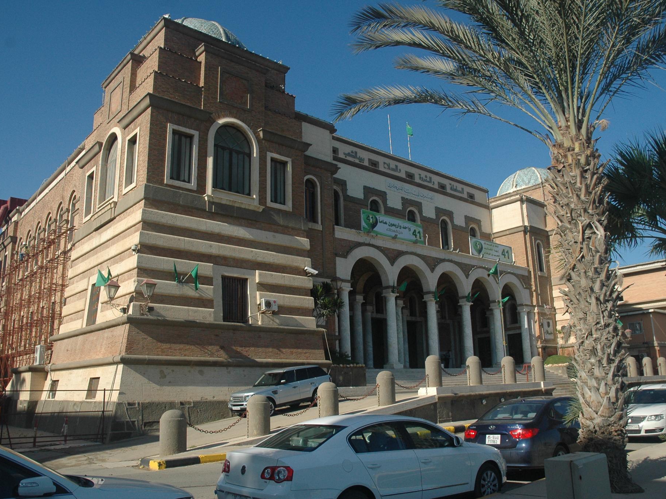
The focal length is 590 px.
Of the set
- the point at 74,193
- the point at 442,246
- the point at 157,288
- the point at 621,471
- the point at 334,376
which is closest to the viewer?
the point at 621,471

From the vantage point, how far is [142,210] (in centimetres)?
1927

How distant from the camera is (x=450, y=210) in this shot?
37.4 metres

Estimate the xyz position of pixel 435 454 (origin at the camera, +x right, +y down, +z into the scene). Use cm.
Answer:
(135, 270, 780)

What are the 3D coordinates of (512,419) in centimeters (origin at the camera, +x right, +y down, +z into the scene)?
(332, 314, 1096)

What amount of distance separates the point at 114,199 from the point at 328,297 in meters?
8.97

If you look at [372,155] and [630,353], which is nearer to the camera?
[372,155]

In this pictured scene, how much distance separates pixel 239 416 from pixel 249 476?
464 inches

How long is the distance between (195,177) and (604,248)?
595 inches

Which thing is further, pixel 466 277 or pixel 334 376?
pixel 466 277

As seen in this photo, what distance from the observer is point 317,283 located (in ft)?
81.7

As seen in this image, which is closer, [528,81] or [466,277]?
[528,81]

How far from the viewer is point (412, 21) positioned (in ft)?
35.9

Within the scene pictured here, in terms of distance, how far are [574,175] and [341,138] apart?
23.4 meters

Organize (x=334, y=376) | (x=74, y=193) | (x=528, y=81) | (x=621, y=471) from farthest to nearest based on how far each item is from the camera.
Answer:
(x=74, y=193)
(x=334, y=376)
(x=528, y=81)
(x=621, y=471)

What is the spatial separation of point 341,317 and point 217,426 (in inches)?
393

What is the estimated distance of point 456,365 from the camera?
123 feet

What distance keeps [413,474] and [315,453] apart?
58.9 inches

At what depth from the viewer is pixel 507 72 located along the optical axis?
10703 millimetres

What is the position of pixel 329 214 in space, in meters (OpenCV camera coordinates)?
(-0.16, -1.57, 26.81)

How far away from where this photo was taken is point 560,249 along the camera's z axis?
9.41 meters

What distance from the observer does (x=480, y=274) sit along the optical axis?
34437 mm

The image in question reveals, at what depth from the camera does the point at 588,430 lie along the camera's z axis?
852cm
